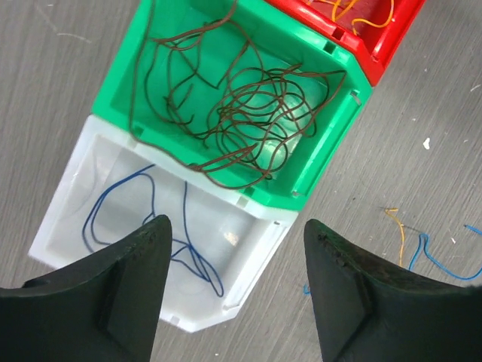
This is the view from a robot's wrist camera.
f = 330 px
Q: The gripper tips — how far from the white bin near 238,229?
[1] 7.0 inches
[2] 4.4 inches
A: 1
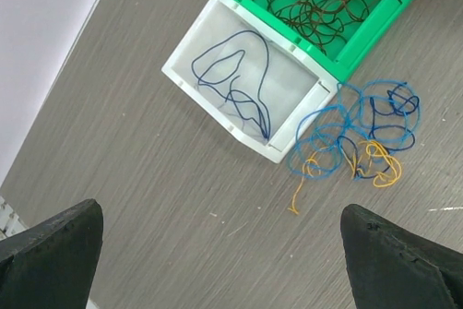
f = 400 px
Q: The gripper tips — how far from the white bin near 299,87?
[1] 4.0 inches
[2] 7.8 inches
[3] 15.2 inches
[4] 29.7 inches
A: 3
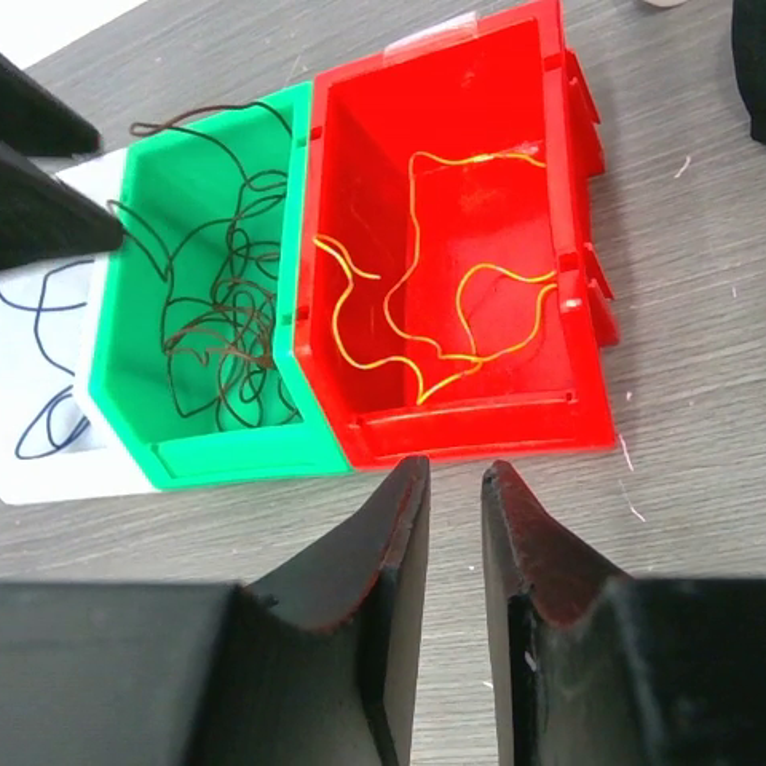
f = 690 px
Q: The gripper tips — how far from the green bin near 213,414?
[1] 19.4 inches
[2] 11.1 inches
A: 2
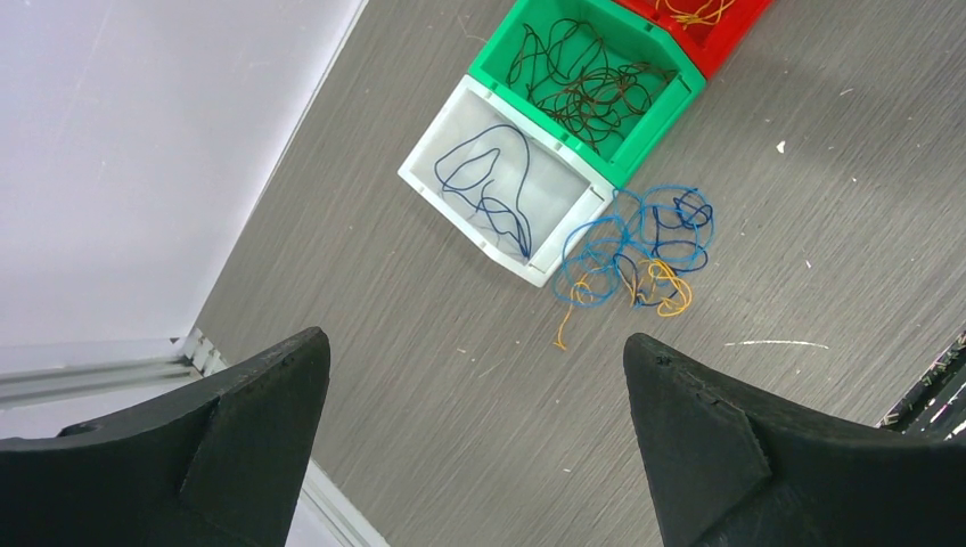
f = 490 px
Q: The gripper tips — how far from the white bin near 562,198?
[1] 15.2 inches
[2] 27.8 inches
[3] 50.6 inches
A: 1
